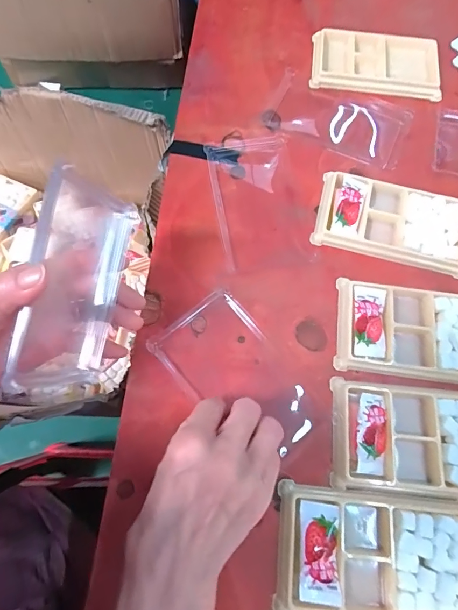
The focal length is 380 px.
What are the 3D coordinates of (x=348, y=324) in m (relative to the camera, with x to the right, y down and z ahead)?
(0.097, 0.016, 0.309)

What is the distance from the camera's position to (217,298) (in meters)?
0.315

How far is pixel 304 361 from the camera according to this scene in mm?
307

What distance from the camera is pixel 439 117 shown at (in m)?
0.394

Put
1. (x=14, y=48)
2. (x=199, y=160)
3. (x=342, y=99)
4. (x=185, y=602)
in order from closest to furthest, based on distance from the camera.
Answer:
(x=185, y=602) → (x=199, y=160) → (x=342, y=99) → (x=14, y=48)

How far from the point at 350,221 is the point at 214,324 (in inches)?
6.11

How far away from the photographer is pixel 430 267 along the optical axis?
336 mm

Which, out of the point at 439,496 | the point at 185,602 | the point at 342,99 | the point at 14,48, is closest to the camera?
the point at 185,602

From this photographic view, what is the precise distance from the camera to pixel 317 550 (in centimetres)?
25.0

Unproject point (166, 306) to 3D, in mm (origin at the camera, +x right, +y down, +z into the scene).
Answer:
(-53, 1, 318)

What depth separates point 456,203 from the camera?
351mm

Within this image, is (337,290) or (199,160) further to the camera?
(199,160)

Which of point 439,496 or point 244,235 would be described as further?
point 244,235

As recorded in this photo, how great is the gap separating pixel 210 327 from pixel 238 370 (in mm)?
42

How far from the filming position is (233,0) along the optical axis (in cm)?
45.4

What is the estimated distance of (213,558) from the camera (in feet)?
0.661

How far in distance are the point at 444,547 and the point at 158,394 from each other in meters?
0.225

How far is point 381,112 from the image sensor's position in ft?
1.302

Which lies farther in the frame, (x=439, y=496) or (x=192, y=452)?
(x=439, y=496)

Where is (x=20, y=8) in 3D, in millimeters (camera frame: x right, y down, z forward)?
(-592, -840, 1058)

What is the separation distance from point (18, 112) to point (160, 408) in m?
0.472

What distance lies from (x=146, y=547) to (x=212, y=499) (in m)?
0.043

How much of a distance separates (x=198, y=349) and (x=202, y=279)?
0.062 meters
